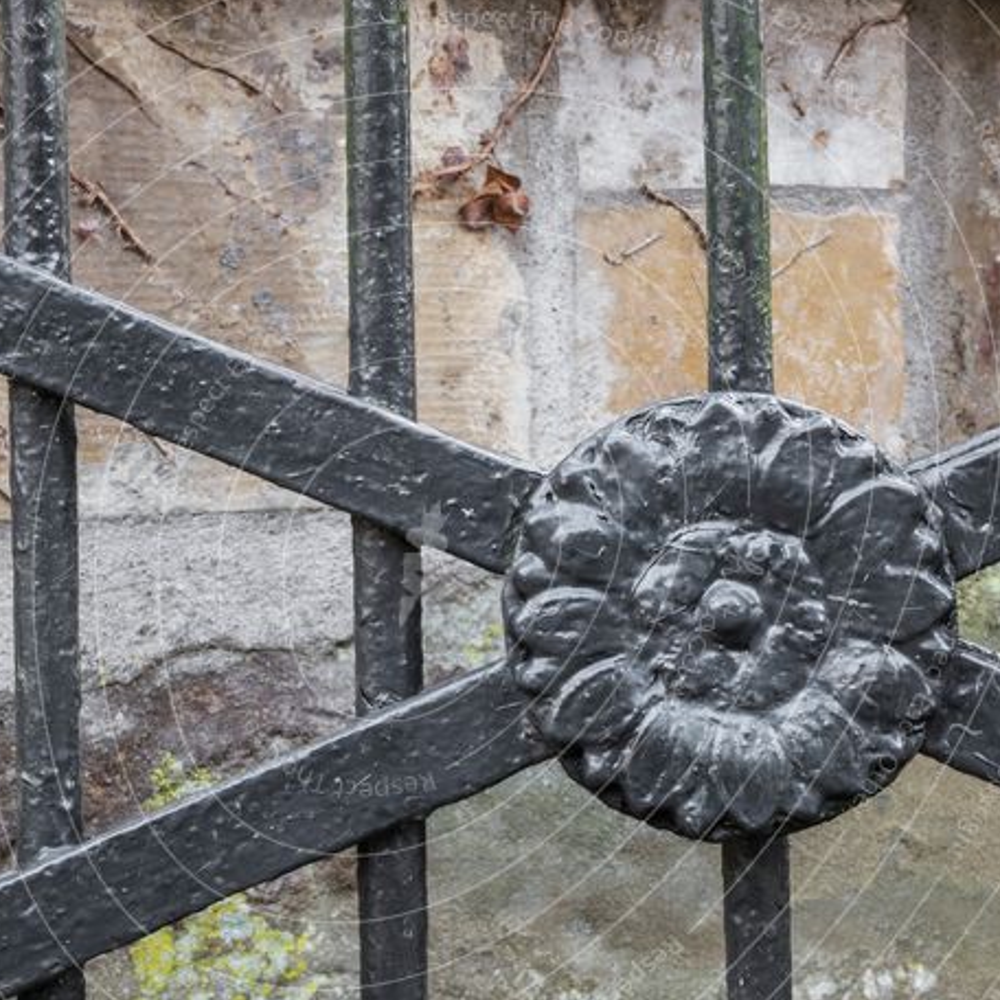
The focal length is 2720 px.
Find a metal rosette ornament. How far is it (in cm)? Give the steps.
Location: (729, 615)
Opposite edges: (518, 536), (935, 694)
Span in pixels = sqrt((935 - 518)^2 + (694 - 536)^2) = 446 px
True span ≈ 14.8 cm
Depth = focal length * true span / span in pixels = 2720 * 14.8 / 446 = 90.3 cm
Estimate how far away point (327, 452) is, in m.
0.904
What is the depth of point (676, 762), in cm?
90.1
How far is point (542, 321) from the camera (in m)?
1.131
